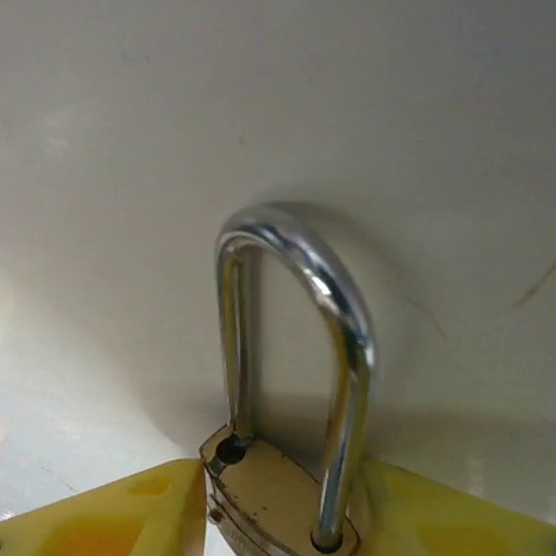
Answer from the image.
Prompt: Please say distance from gripper finger tip until the padlock located at <271, 513>.
Response: 9 millimeters

